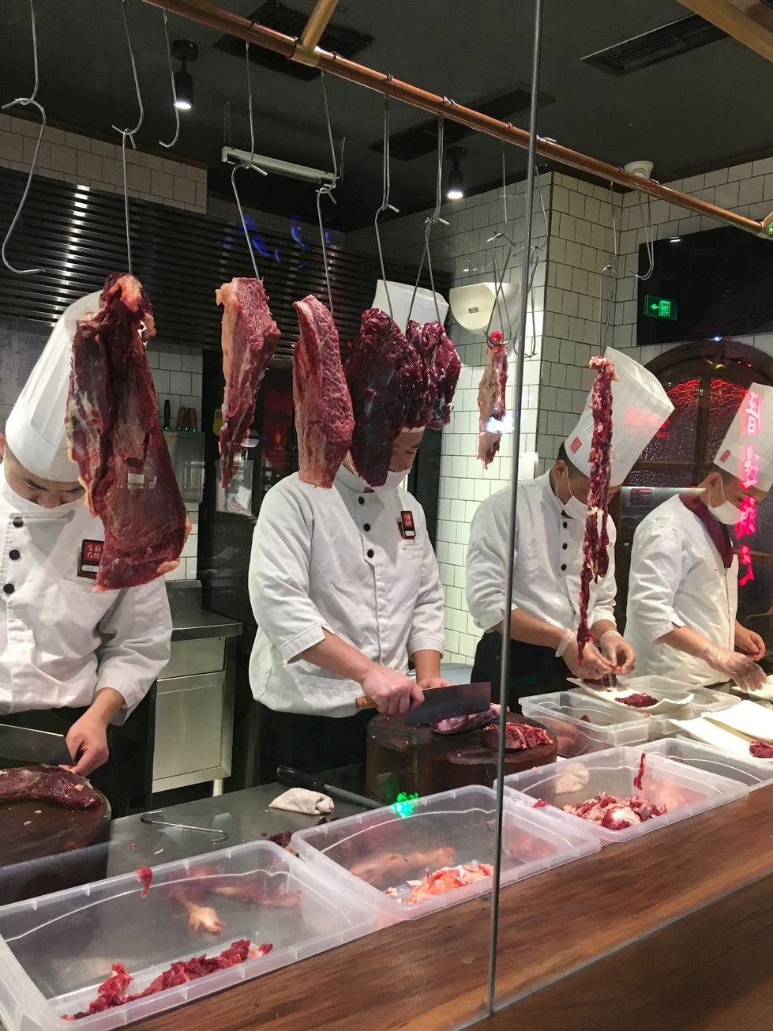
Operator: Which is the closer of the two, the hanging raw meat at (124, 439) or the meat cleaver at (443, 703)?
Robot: hanging raw meat
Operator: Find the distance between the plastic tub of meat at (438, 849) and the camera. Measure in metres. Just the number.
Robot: 2.37
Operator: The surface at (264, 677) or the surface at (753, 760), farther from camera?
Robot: surface at (753, 760)
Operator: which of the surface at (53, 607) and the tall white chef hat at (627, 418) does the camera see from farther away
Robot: tall white chef hat at (627, 418)
